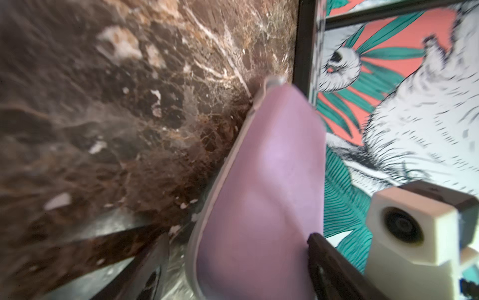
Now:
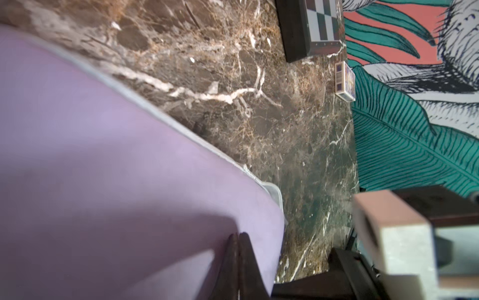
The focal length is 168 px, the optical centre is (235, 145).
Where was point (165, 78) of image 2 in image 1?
[250, 89]
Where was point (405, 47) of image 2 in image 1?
[346, 128]
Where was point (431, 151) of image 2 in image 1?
[350, 204]
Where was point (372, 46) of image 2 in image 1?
[327, 120]
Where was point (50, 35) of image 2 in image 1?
[225, 43]
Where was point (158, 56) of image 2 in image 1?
[251, 75]
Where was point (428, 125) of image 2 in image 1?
[350, 185]
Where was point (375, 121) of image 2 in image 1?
hidden
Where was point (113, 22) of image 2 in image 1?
[243, 48]
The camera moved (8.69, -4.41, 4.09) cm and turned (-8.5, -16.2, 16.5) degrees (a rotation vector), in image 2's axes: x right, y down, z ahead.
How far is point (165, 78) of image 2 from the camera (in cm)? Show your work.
In image 1: (250, 89)
Lens distortion: small
With the camera's turn undone = (250, 89) rotated by (8.5, 16.2, -16.5) degrees = (279, 46)
Disparity in x = 279 - 165 = 114 px
Pixels from centre = 279 - 235 = 44 px
Depth = (focal length × move right - pixels from centre × move ahead) / disparity = (168 × 8.69 - 44 × 4.09) / 114 = (1459.92 - 179.96) / 114 = 1279.96 / 114 = 11.2 cm
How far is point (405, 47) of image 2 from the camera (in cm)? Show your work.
In image 1: (346, 128)
Lens distortion: small, but non-square pixels can throw off triangulation
Estimated depth ≈ 41.6 cm
